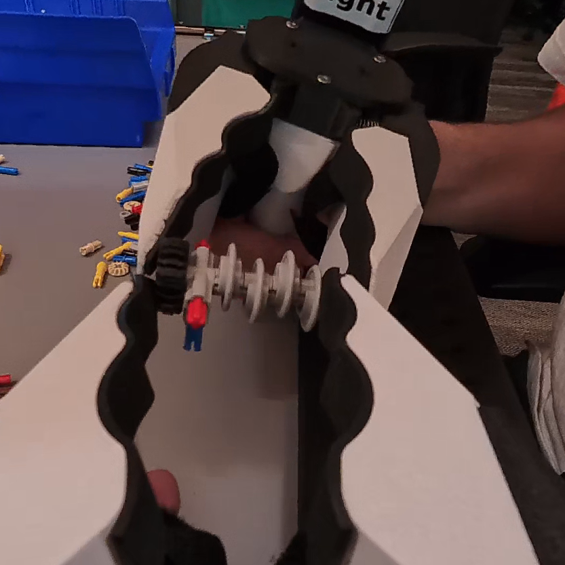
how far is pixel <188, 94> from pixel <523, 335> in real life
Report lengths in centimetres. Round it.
115 centimetres

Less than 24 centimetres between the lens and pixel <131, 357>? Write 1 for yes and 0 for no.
1

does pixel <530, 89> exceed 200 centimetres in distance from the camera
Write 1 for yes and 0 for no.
1

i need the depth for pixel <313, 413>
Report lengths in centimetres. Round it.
23 centimetres

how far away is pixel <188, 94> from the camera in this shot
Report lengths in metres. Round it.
0.20 metres

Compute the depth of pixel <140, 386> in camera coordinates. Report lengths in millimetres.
108 millimetres

